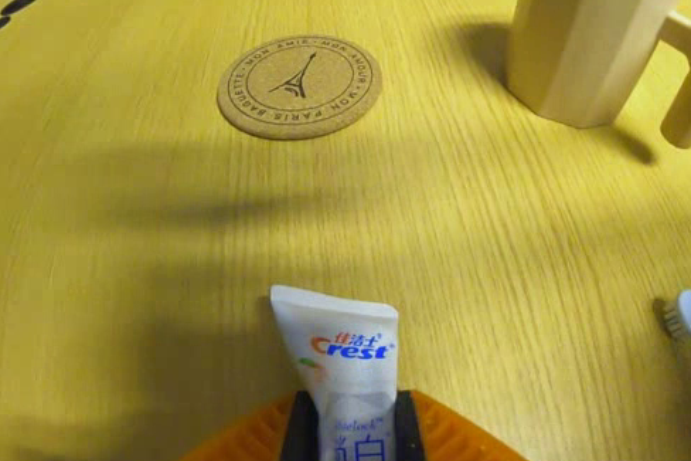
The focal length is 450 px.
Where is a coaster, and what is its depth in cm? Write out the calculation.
Location: (299, 87)
Edges: (218, 92), (379, 82)
Size in pixels = √((379 − 218)² + (92 − 82)²) = 161 px
Physical size ≈ 8.8 cm
Distance = focal length × physical size ÷ size in pixels = 450 × 8.8 ÷ 161 = 24.6 cm
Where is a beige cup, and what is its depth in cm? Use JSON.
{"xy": [595, 16], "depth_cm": 15.7}
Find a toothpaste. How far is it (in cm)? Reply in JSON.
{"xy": [337, 331], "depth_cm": 13.0}
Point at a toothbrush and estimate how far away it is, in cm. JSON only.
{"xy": [683, 314], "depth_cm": 14.7}
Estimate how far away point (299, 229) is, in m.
0.183
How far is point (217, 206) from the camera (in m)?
0.190
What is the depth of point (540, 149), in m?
0.207
